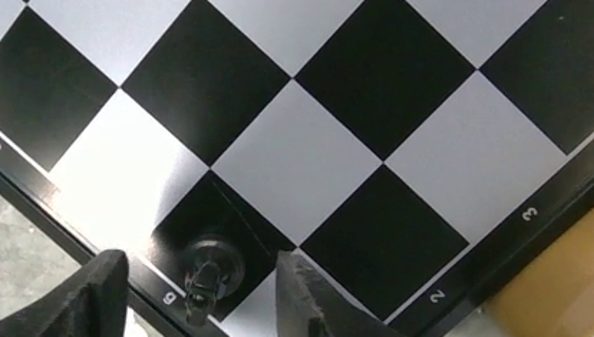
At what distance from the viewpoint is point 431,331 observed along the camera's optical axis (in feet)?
0.569

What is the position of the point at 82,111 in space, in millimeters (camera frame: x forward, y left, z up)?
(160, 57, 15)

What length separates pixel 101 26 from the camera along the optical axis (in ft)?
0.510

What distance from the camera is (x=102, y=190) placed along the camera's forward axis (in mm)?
165

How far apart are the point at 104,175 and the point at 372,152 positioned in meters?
0.071

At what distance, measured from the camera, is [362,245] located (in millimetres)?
168

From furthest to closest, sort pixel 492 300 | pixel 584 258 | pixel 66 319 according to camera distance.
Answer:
pixel 492 300
pixel 584 258
pixel 66 319

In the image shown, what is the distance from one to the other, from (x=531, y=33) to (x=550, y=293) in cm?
6.2

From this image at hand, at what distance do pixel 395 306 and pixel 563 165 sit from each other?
0.181ft

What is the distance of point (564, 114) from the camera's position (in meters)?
0.160

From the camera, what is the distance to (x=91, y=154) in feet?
0.534

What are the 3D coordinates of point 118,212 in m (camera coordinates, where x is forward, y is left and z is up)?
(0.166, 0.049, -0.012)

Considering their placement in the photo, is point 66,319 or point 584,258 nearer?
point 66,319

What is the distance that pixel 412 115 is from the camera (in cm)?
16.0

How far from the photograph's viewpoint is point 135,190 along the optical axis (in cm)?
16.5

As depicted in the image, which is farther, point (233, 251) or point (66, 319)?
point (233, 251)

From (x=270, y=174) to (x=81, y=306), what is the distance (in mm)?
64

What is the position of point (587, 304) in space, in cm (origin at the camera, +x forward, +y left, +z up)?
(14.3, -6.3, -3.0)

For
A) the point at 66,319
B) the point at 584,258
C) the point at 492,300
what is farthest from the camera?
the point at 492,300

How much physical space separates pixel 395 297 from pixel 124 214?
77 millimetres

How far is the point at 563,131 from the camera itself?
16.1 cm

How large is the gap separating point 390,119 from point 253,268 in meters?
0.054

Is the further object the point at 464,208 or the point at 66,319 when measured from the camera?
the point at 464,208
